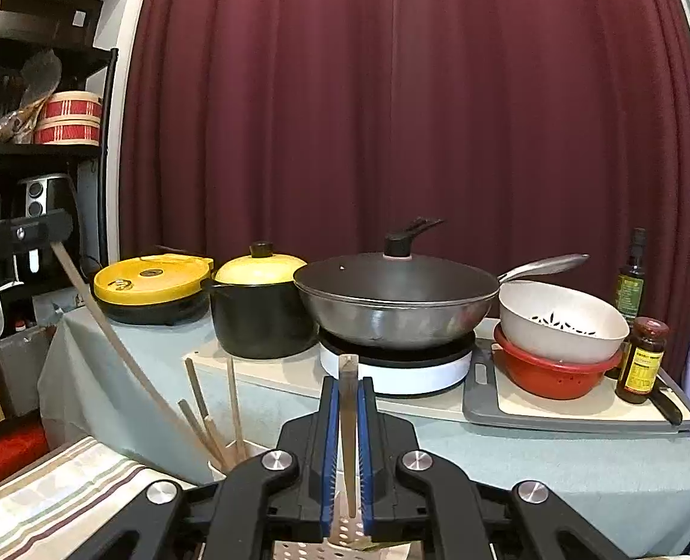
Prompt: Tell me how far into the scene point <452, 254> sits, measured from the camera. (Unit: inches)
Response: That's 34.6in.

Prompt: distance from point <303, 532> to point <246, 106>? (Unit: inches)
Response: It's about 44.0in.

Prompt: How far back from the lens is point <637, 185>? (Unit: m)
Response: Roughly 0.658m from the viewpoint.

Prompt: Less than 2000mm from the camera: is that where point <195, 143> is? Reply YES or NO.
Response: YES.

